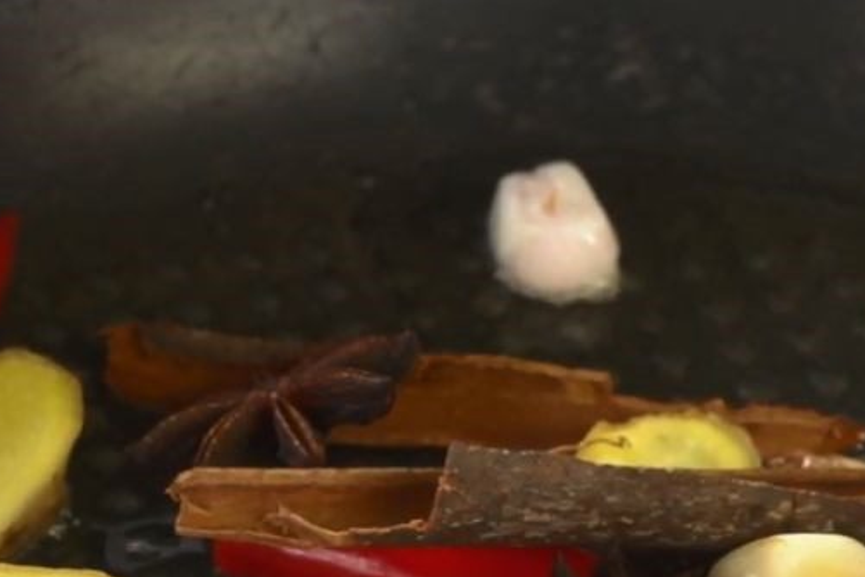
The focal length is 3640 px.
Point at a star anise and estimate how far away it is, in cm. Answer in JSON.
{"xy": [287, 405], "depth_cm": 40.0}
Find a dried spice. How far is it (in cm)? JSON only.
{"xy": [558, 501], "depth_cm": 37.5}
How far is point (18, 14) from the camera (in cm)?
44.1
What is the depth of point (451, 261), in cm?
43.2
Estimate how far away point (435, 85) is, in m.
0.45
